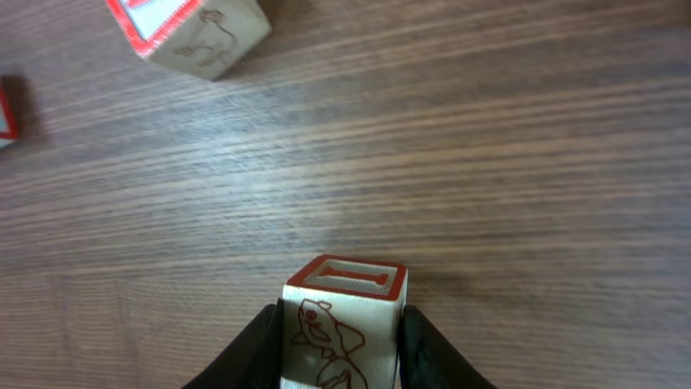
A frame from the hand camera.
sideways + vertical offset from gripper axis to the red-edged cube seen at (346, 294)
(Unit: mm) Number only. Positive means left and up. [-1, 14]
